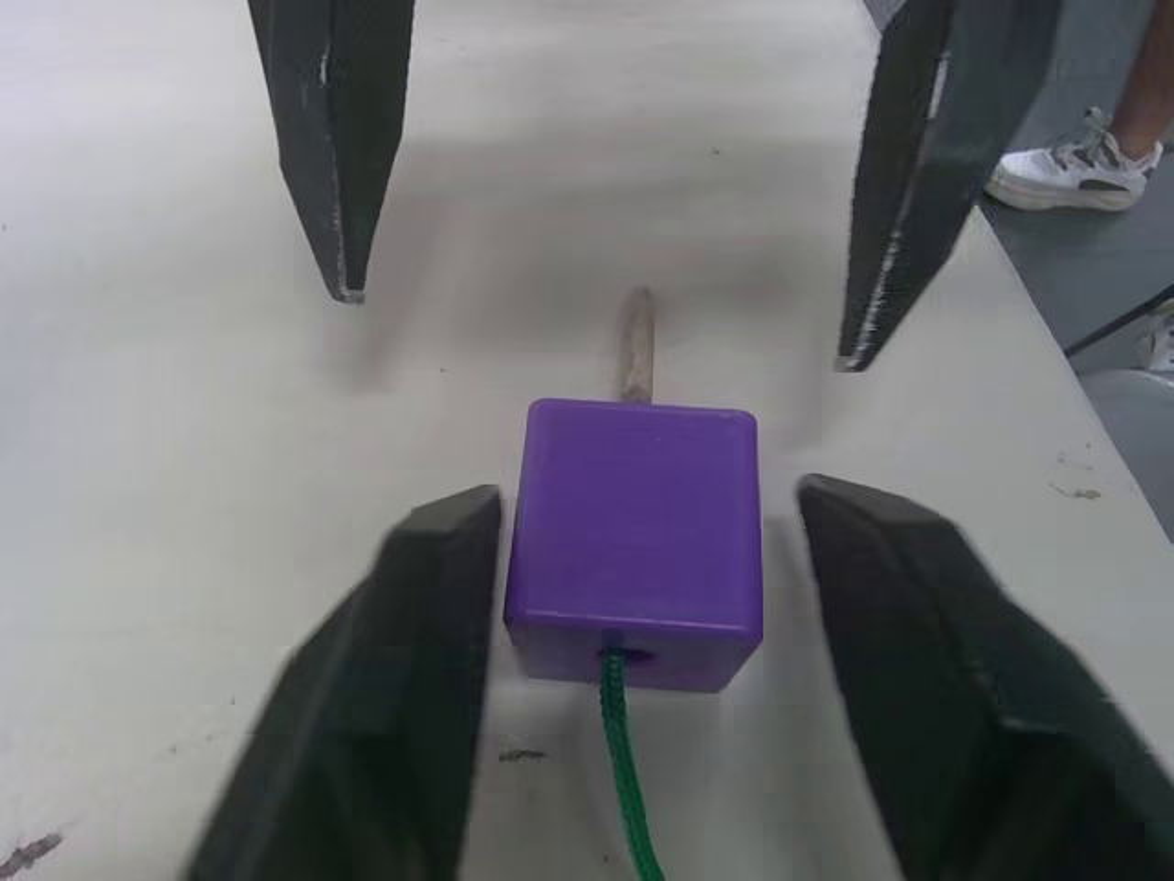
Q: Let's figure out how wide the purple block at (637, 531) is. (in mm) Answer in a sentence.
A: The real-world width of the purple block at (637, 531) is close to 29 mm.
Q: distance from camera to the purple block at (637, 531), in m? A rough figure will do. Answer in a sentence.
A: The purple block at (637, 531) sits 0.08 m from the camera.
